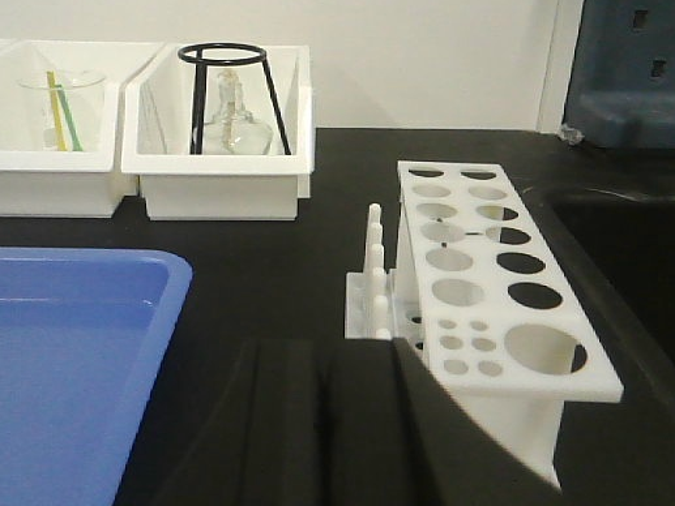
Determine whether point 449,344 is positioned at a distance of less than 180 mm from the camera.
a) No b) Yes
a) No
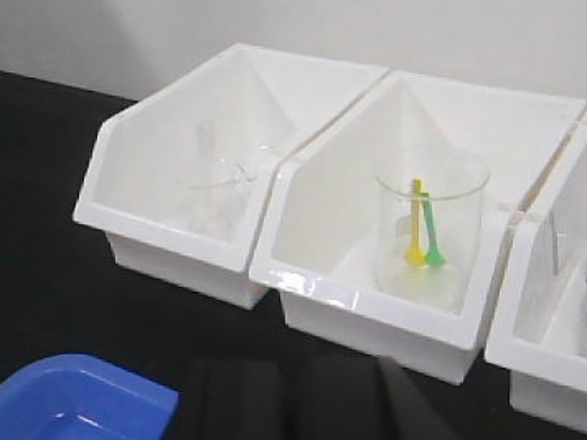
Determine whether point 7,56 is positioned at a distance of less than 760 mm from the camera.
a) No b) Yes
a) No
